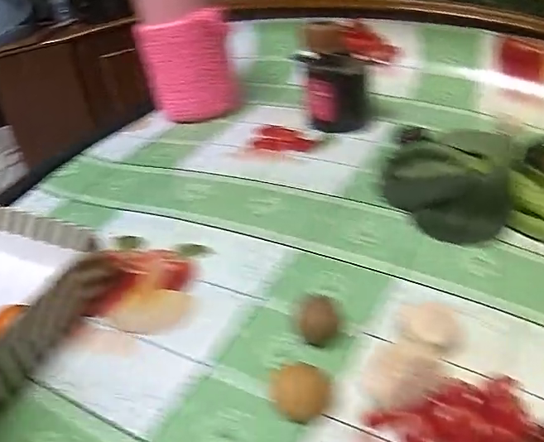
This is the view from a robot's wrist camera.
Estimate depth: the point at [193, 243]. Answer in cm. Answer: About 30 cm from the camera.
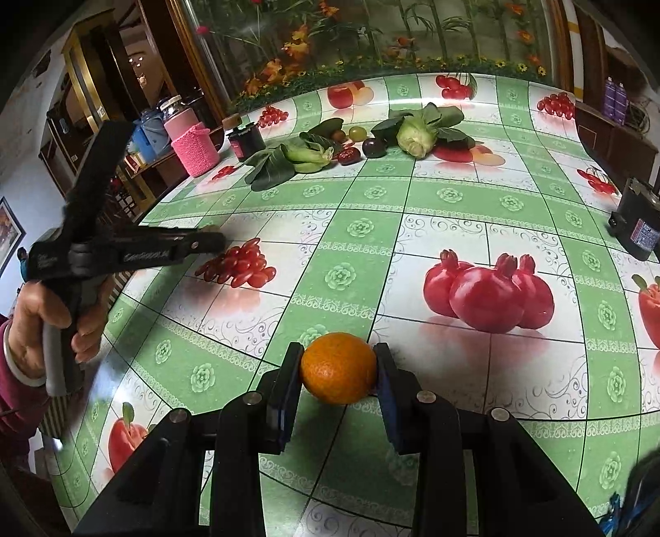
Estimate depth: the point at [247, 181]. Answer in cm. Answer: About 32 cm from the camera.
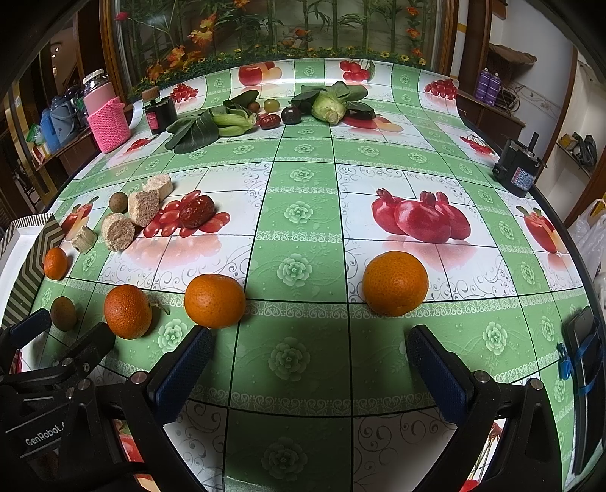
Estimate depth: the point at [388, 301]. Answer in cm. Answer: About 10 cm from the camera.
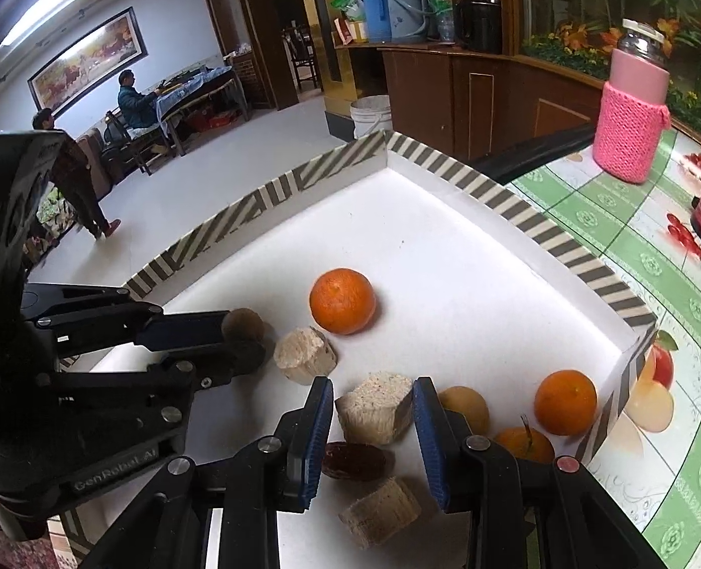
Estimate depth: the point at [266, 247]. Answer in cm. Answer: About 20 cm from the camera.
